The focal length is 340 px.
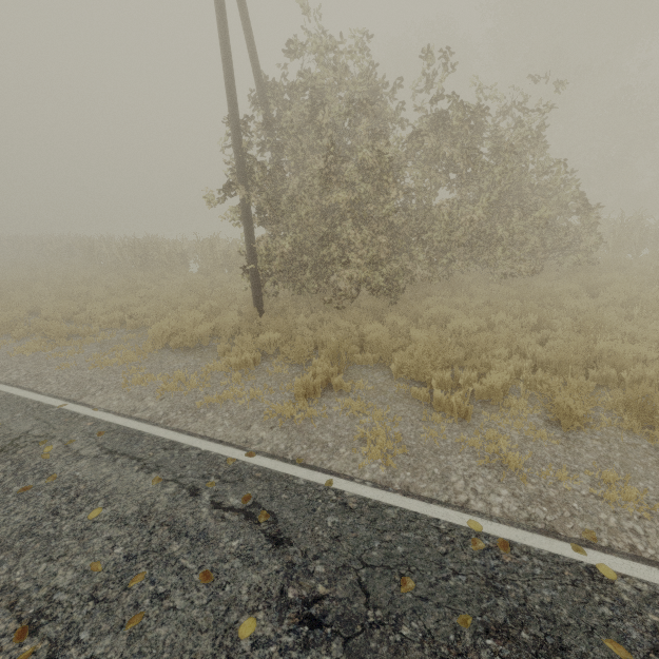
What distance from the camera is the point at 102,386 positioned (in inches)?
278

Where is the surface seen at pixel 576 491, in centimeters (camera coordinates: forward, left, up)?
(395, -288, -190)

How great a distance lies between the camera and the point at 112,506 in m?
3.95

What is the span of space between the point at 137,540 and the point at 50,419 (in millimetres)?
3654

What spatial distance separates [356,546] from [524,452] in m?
2.70

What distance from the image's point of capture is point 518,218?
29.8 ft

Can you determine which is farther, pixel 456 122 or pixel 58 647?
pixel 456 122

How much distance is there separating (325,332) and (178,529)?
5.24 meters

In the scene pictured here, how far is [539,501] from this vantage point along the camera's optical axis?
3846 millimetres

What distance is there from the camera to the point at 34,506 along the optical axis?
158 inches

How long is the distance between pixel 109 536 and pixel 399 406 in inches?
166

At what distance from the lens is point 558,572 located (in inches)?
119

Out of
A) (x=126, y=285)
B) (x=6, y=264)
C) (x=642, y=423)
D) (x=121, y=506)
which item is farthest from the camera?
(x=6, y=264)

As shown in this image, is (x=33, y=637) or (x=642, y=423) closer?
(x=33, y=637)

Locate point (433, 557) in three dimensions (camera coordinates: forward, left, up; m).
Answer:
(3.19, -0.99, -2.15)

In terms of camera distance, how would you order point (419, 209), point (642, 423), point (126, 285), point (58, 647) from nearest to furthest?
point (58, 647), point (642, 423), point (419, 209), point (126, 285)

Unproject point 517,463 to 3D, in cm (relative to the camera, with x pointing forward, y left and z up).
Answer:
(427, -237, -169)

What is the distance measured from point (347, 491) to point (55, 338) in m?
9.75

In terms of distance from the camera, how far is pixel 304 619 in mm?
2767

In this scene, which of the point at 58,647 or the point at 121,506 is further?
the point at 121,506

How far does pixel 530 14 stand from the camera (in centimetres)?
2489
